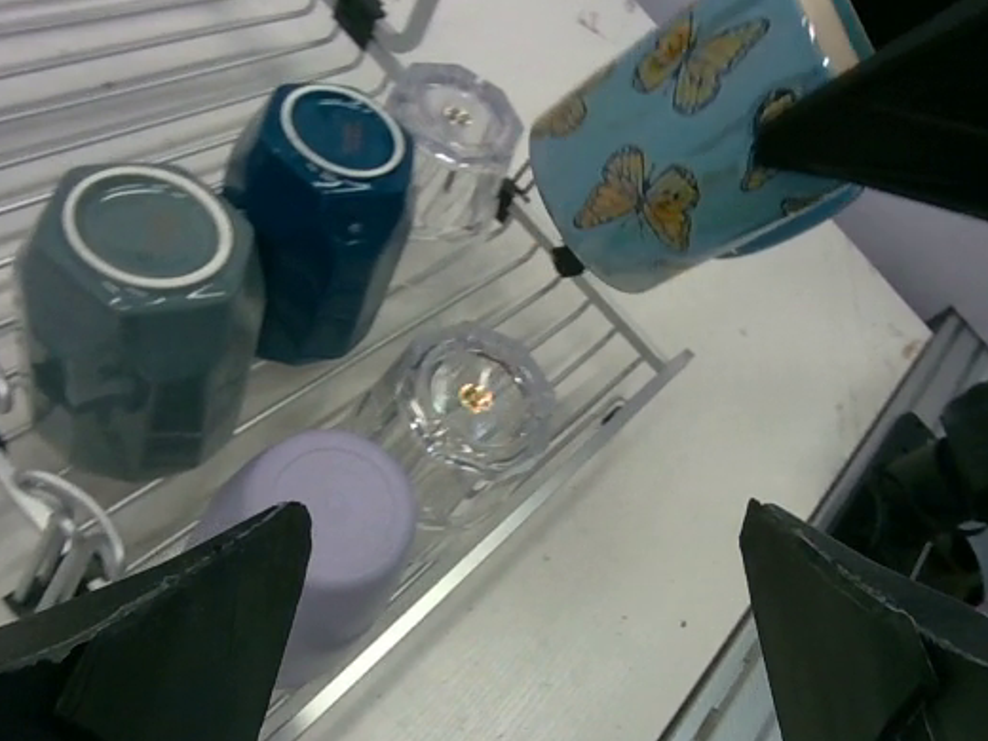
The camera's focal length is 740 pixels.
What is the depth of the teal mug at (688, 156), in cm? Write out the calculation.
Physical span ≈ 12.4 cm
Endpoints: (565, 239), (867, 38)
Span in pixels = √((867 − 565)² + (239 − 38)²) = 363 px
Depth = focal length × physical span ÷ span in pixels = 740 × 12.4 ÷ 363 = 25.3 cm
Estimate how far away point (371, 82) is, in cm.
52.8
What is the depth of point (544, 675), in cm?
39.6
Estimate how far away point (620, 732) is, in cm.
40.2
